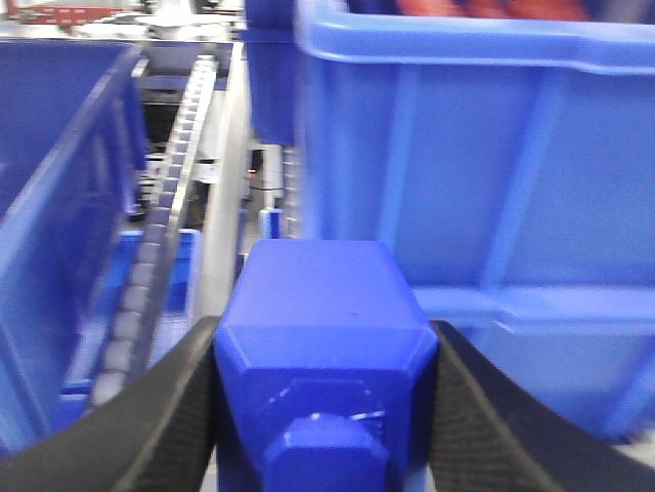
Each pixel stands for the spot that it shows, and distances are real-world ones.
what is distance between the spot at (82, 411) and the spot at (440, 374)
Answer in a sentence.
The direct distance between the spot at (82, 411) and the spot at (440, 374) works out to 385 mm.
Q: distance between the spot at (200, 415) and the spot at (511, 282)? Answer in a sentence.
In the real scene, the spot at (200, 415) and the spot at (511, 282) are separated by 244 mm, point to point.
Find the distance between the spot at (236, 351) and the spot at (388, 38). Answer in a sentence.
The spot at (236, 351) and the spot at (388, 38) are 161 mm apart.
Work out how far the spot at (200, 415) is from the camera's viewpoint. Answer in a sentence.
The spot at (200, 415) appears at a camera distance of 94 mm.
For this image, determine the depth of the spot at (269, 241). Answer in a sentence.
The distance from the camera to the spot at (269, 241) is 150 mm.
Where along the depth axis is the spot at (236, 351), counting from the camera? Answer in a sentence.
The distance between the lens and the spot at (236, 351) is 93 mm.
